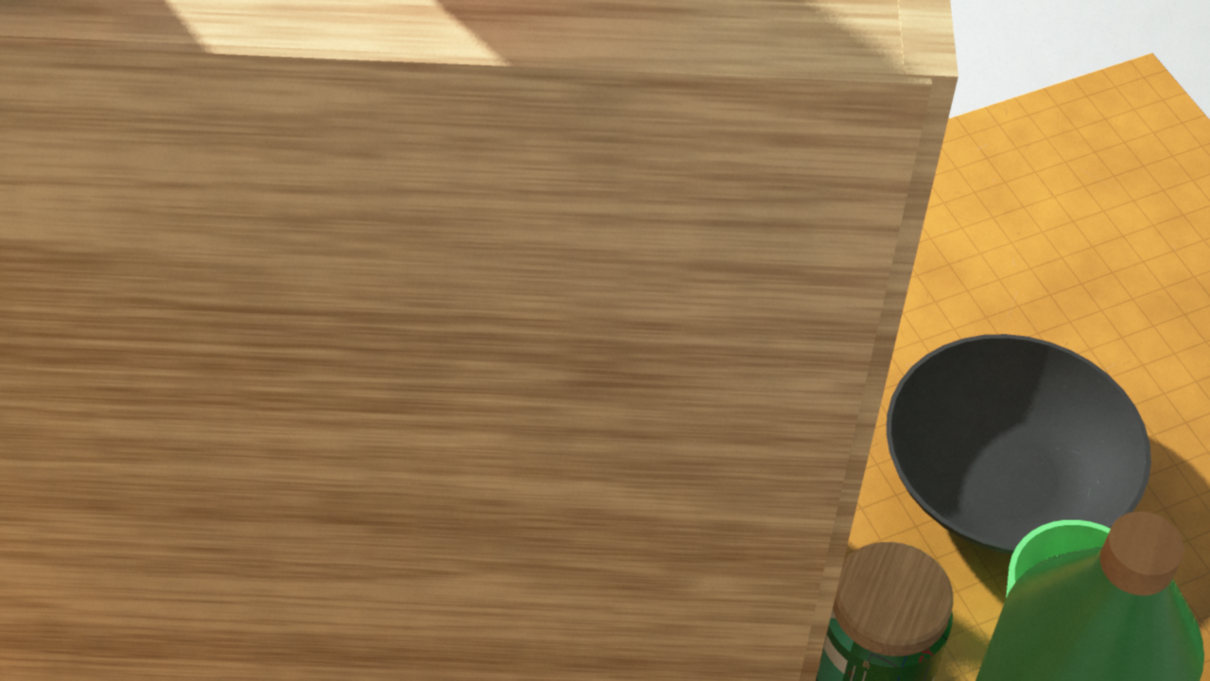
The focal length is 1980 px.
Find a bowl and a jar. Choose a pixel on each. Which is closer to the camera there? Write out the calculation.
Bowl: at (1015, 439), depth ≈ 120.1 cm
Jar: at (888, 617), depth ≈ 99.8 cm
Depths: 99.8 < 120.1
Answer: jar
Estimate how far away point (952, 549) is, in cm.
115.7
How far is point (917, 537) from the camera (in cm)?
116.1
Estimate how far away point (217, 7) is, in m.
0.644
